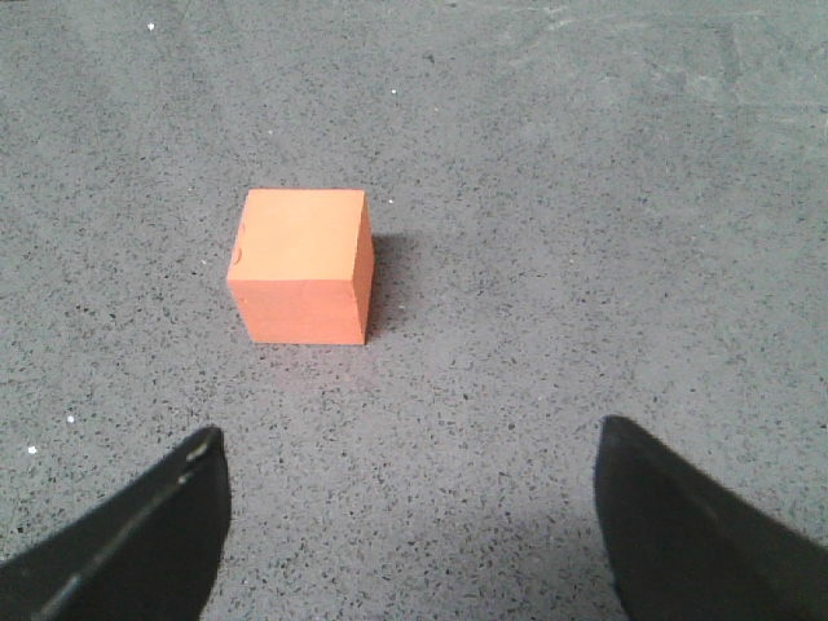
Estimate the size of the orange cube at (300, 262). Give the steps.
Physical size ≈ 8.1 cm
Endpoints: (299, 342), (302, 189)
Size in pixels = √((302 - 299)² + (342 - 189)²) = 153 px
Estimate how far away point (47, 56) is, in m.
0.513
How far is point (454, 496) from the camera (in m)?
0.297
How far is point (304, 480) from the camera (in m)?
0.305
